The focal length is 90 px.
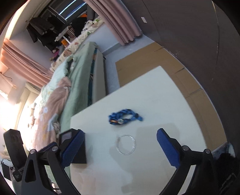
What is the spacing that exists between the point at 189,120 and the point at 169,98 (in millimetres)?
72

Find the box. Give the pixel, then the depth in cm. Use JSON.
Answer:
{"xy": [67, 135], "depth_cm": 30.2}

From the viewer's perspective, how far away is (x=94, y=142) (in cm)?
26.9

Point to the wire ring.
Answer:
(125, 144)

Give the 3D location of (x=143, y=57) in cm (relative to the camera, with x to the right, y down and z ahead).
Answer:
(28.9, -55.2, 101.8)

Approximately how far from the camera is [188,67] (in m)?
0.608

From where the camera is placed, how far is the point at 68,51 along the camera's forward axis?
1.362 meters

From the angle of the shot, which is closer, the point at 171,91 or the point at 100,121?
the point at 171,91

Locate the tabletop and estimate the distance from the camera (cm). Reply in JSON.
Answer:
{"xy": [149, 93], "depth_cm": 24.0}

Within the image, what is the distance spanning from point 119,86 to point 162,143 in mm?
947

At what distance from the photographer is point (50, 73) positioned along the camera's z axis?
1578 mm

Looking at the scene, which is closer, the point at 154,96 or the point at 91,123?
the point at 154,96

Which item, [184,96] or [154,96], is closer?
[154,96]

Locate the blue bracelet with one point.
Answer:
(124, 117)

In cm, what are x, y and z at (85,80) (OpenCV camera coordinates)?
(-27.5, -17.5, 69.1)

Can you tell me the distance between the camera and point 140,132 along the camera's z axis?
0.681 ft

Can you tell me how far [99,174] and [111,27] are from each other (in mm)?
1597

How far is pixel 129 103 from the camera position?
26.4cm

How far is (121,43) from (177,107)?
5.029 ft

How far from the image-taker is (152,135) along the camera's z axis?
189mm

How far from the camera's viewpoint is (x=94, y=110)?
0.335m
